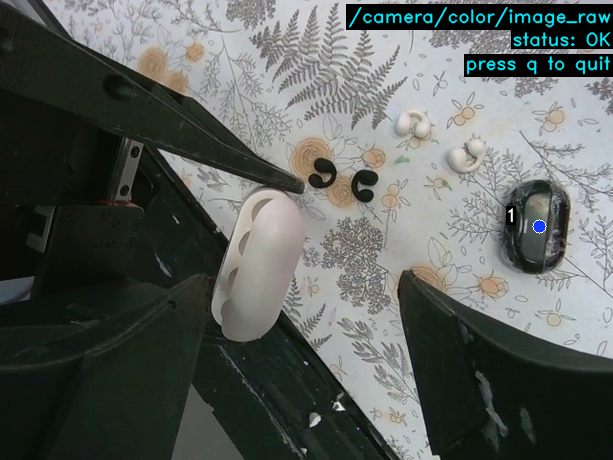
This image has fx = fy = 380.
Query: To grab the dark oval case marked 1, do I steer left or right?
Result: right
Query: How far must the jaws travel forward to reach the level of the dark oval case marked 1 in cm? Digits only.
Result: 8.9
